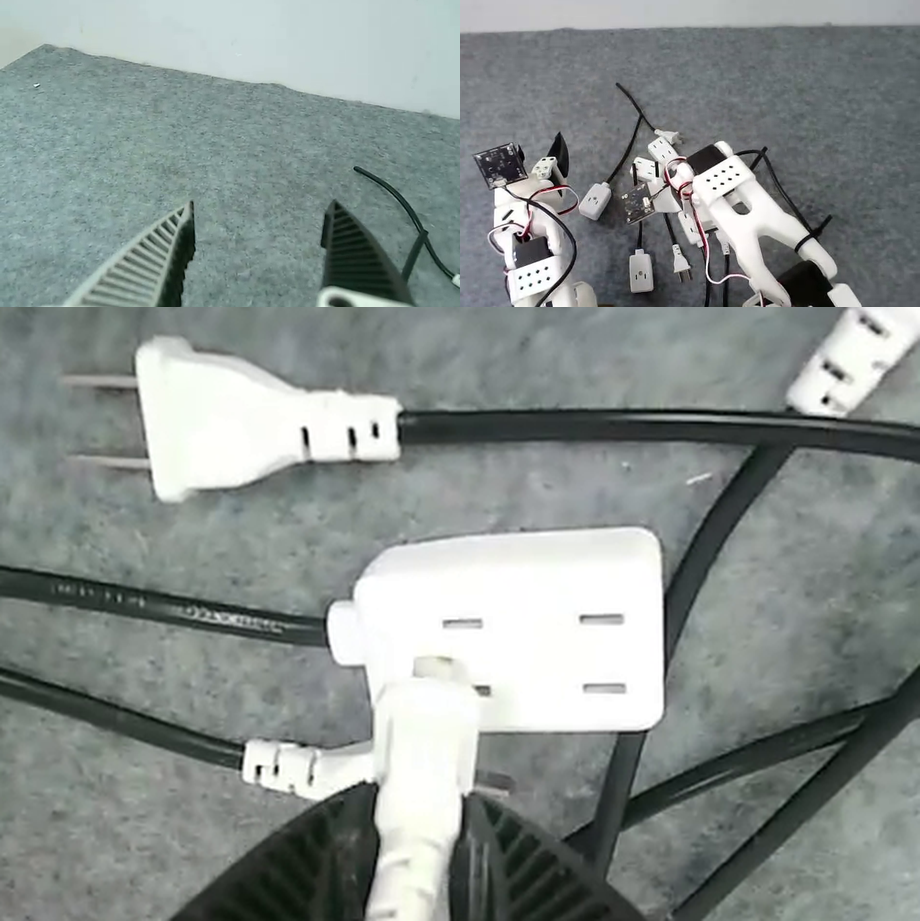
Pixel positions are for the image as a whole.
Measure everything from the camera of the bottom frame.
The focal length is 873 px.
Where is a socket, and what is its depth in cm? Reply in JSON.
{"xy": [511, 626], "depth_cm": 14.6}
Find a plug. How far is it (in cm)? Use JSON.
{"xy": [420, 774], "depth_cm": 12.9}
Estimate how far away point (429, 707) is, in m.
0.135
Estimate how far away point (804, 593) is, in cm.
15.7
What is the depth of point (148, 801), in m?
0.187
